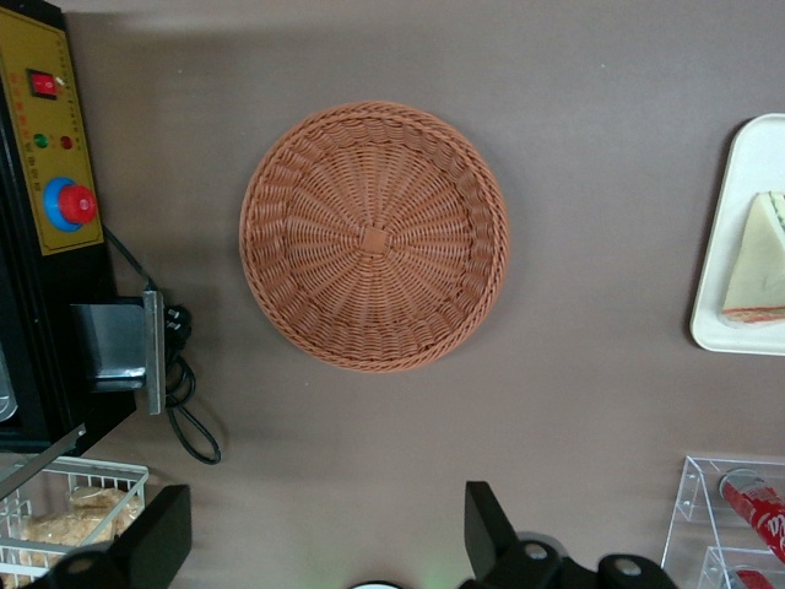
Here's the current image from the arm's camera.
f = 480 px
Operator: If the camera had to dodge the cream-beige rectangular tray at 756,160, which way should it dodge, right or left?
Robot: Left
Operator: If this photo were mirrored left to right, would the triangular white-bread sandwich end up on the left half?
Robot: Yes
